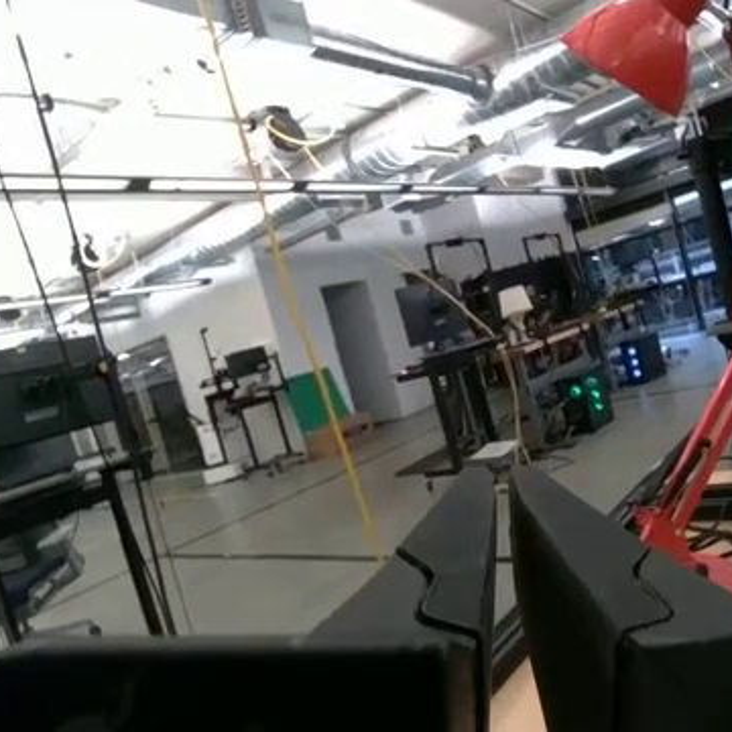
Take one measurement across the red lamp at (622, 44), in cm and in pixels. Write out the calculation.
True size ≈ 10.2 cm
Edge pixels: (569, 33), (688, 58)
Size in pixels = √((688 - 569)² + (58 - 33)²) = 122 px
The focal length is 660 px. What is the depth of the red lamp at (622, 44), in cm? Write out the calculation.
Distance from the camera = focal length · true size / size in pixels = 660 · 10.2 / 122 = 55.2 cm
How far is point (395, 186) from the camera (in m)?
5.691
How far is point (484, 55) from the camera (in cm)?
475.5
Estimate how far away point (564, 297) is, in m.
5.434
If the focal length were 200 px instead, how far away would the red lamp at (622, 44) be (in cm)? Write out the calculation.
Distance from the camera = focal length · true size / size in pixels = 200 · 10.2 / 122 = 16.7 cm
